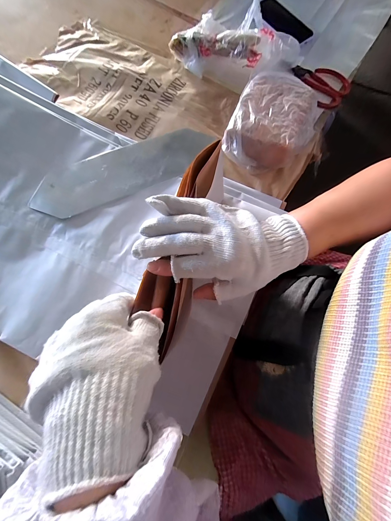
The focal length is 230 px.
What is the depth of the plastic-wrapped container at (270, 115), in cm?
42.5
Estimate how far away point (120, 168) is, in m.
0.41
